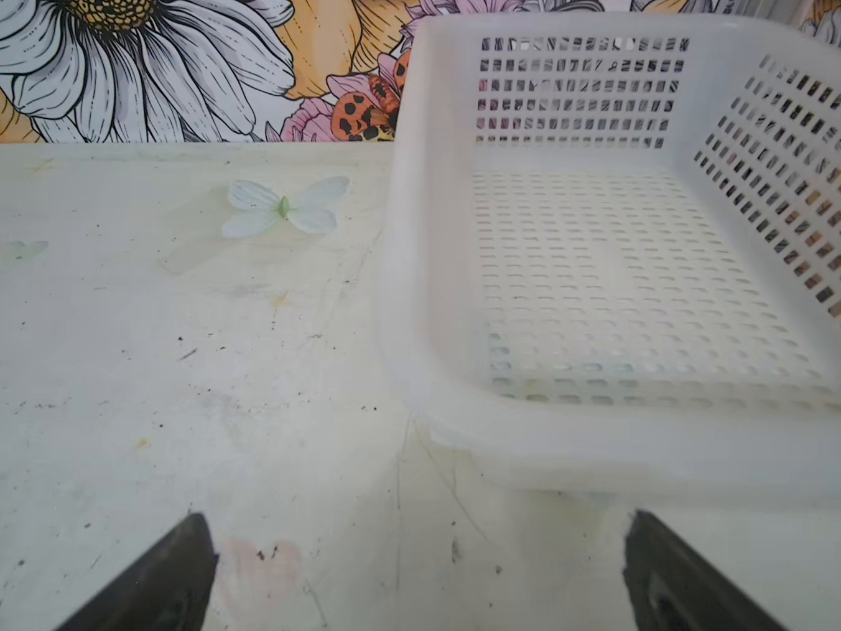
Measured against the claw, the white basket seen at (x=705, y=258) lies right.
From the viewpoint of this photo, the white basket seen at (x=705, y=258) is 27 centimeters away.
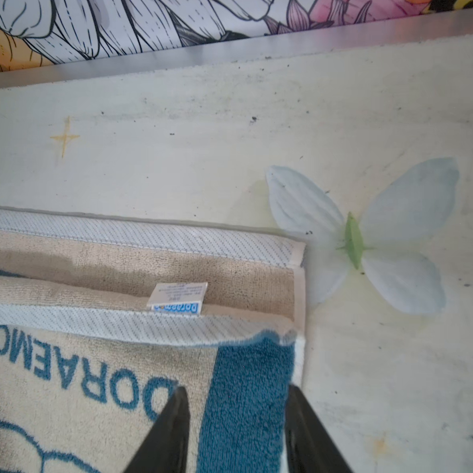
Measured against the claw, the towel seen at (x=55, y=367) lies left.
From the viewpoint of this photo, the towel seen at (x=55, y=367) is 21 centimeters away.
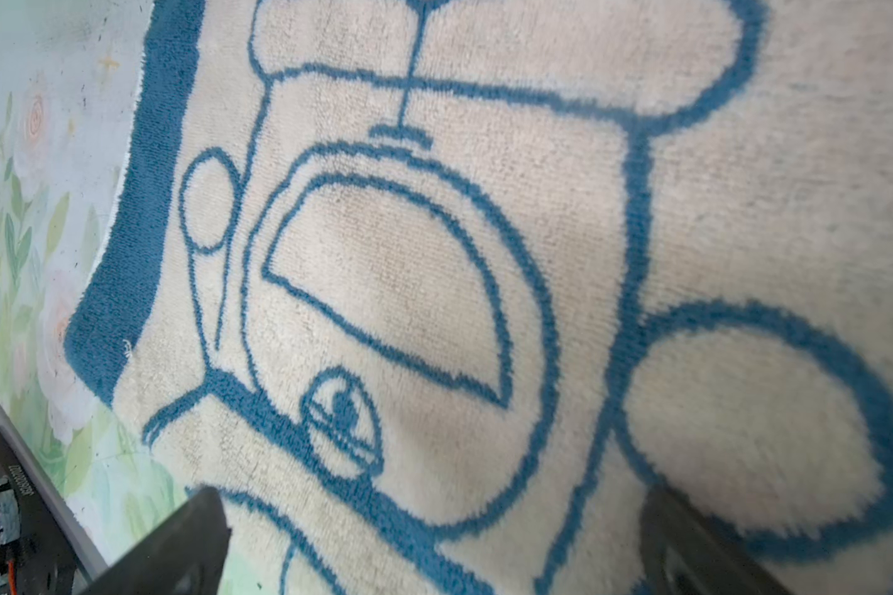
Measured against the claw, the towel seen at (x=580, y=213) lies right.
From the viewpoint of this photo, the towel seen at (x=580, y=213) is 10 centimeters away.
